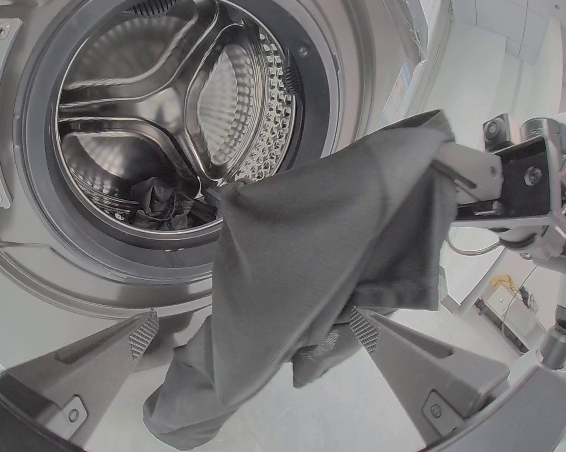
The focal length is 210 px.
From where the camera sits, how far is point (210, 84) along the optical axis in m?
0.356

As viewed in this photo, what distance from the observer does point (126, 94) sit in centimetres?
25.3

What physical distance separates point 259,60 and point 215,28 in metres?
0.124

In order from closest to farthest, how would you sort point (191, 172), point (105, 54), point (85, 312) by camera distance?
1. point (85, 312)
2. point (105, 54)
3. point (191, 172)

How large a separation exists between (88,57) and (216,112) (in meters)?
0.289

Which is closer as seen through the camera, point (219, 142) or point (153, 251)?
point (153, 251)

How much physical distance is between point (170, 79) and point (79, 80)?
0.557 feet

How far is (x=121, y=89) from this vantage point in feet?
0.799

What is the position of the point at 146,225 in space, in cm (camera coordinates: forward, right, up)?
(28.1, -21.4, -0.2)

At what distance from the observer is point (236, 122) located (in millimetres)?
466

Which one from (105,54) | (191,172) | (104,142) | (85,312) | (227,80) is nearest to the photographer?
(85,312)

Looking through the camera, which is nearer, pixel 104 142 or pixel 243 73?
pixel 104 142

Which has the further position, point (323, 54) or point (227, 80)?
point (227, 80)

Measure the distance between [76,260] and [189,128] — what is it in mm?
349

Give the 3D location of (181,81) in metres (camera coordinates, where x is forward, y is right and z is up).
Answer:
(0.302, -0.185, 0.276)

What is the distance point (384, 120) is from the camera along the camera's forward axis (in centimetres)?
30.2

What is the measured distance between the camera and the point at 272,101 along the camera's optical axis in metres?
0.445

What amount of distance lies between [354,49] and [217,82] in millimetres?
308

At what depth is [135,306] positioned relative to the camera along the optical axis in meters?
0.203

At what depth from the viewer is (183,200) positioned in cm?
33.9

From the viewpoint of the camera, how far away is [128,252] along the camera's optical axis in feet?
0.607

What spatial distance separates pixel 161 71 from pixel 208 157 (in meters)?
0.230

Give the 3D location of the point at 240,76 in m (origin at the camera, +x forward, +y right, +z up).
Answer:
(0.391, -0.087, 0.343)
